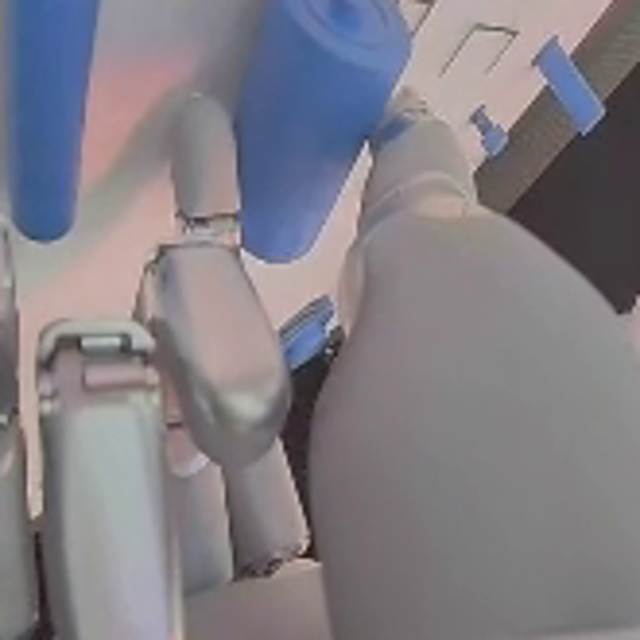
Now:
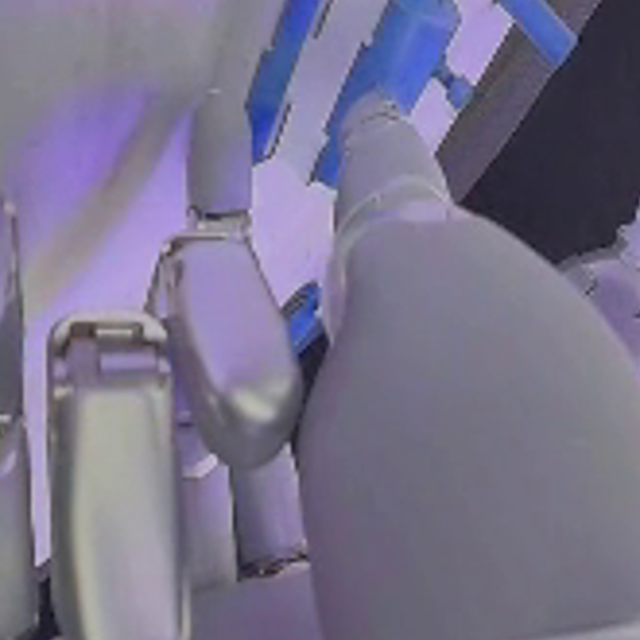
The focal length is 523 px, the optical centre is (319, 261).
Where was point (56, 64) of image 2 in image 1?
[180, 13]
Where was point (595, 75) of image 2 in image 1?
[606, 158]
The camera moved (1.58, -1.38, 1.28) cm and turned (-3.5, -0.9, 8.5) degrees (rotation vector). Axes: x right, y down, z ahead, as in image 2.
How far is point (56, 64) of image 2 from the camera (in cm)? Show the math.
Match in image 1: (180, 13)
Lens distortion: too large to triangulate
Depth by eye ≈ 9.0 cm
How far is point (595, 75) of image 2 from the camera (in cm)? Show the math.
Match in image 1: (606, 158)
Lens distortion: too large to triangulate
Depth by eye ≈ 71.3 cm
